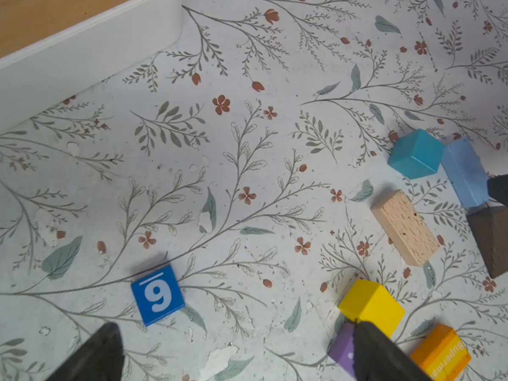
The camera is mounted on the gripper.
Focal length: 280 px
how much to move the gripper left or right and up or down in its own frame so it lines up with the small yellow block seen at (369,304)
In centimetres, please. Right: 10.0 cm and down: 9.0 cm
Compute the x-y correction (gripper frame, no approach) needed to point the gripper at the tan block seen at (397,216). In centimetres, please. Right: 14.2 cm and down: 5.5 cm
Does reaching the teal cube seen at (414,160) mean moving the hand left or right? Right
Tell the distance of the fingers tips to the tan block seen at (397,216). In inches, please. 8.3 in
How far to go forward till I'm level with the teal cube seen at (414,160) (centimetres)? 16.8 cm
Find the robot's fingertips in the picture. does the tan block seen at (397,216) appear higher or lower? Higher
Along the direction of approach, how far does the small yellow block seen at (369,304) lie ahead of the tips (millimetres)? 89 mm
